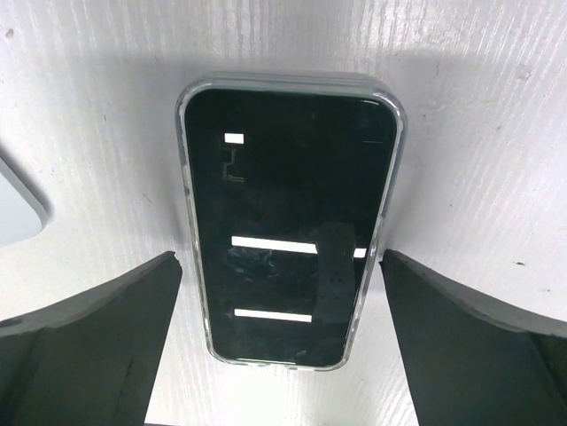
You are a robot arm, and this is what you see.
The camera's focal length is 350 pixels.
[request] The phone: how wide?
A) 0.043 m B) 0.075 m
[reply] B)
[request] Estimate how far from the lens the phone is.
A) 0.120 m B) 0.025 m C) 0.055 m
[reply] A)
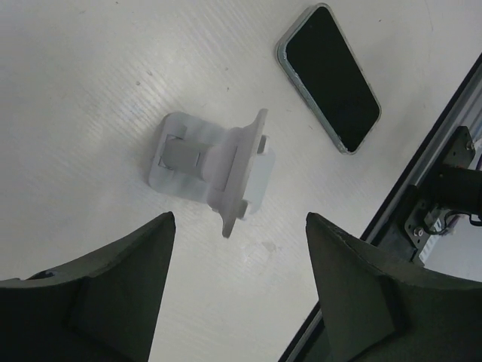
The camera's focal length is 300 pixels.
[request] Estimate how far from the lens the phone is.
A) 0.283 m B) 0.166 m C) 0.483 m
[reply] A)
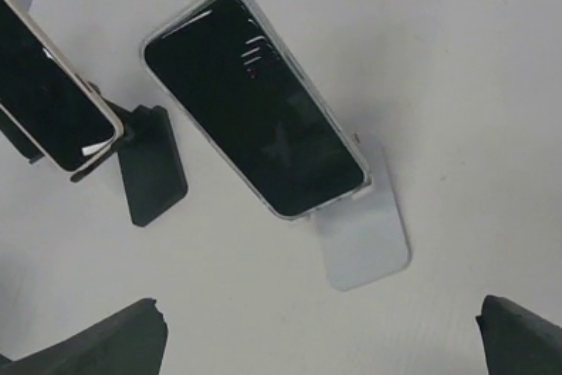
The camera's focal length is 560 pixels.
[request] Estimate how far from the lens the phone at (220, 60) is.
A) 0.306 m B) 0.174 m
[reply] A)
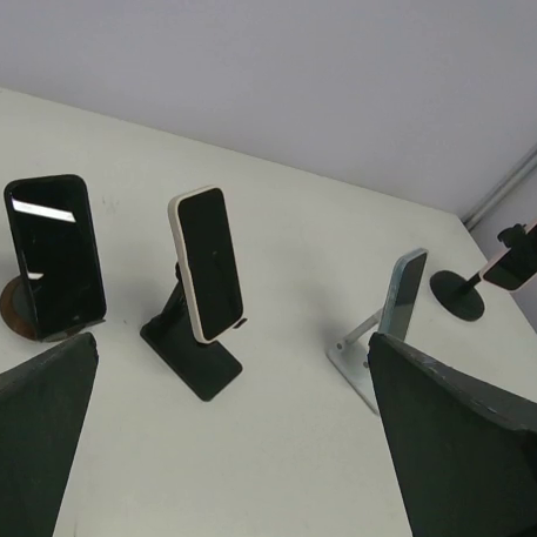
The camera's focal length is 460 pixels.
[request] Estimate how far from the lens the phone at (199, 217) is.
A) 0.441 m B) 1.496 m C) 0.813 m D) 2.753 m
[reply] A)
